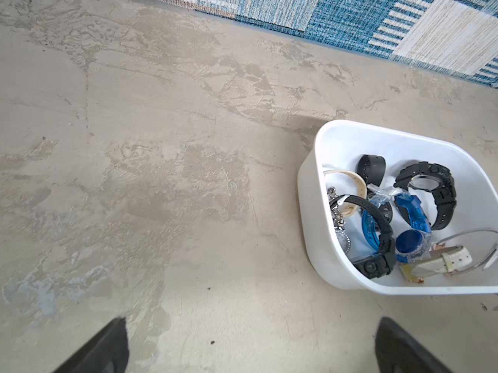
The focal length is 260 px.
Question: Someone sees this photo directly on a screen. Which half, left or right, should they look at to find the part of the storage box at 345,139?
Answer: right

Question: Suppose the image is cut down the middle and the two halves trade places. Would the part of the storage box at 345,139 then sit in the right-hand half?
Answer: no

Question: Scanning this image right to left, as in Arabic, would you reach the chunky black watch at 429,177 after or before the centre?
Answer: before

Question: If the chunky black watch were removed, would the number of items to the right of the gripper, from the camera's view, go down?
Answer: yes

